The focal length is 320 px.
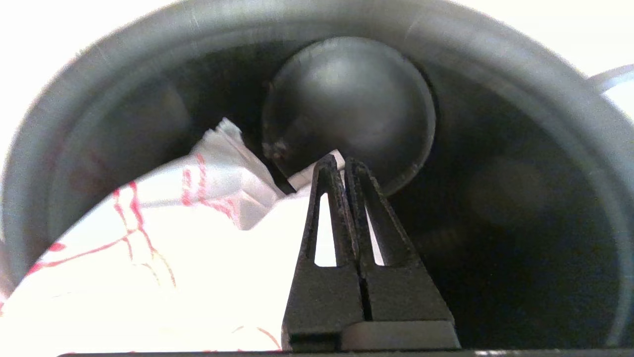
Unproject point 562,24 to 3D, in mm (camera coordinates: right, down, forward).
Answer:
(209, -135, 266)

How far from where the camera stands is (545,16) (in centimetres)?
26.6

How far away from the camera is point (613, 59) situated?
0.27 meters

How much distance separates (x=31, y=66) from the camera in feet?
1.15

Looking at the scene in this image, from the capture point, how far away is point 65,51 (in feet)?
1.10

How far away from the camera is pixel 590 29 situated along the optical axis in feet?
0.87

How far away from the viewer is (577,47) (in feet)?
0.89

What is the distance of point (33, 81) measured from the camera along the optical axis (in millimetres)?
356

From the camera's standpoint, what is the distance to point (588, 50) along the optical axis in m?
0.27

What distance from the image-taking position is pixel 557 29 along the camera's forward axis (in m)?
0.27
